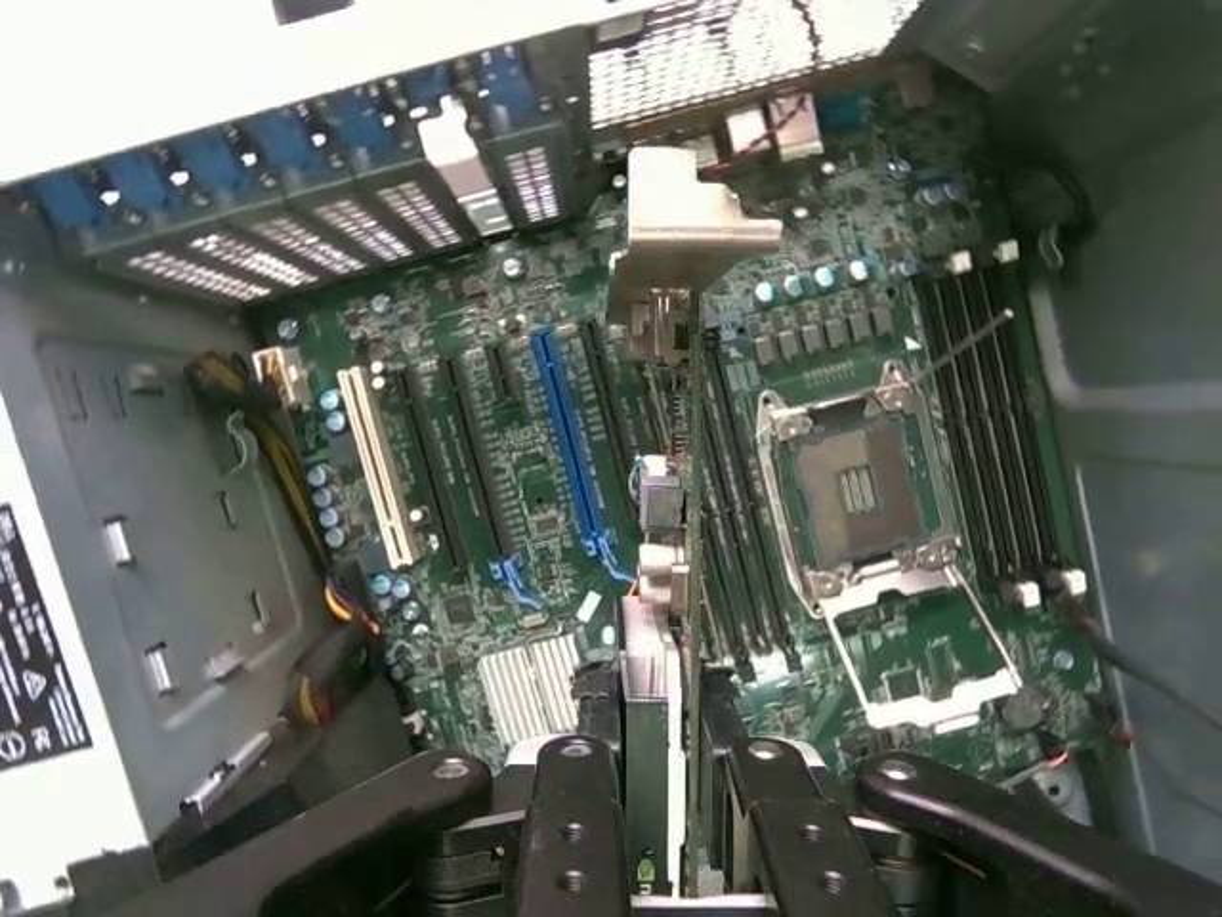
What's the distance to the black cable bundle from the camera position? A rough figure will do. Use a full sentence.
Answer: Measured from the camera, the black cable bundle is 26cm away.
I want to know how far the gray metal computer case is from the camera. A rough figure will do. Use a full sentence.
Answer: The gray metal computer case sits 22cm from the camera.
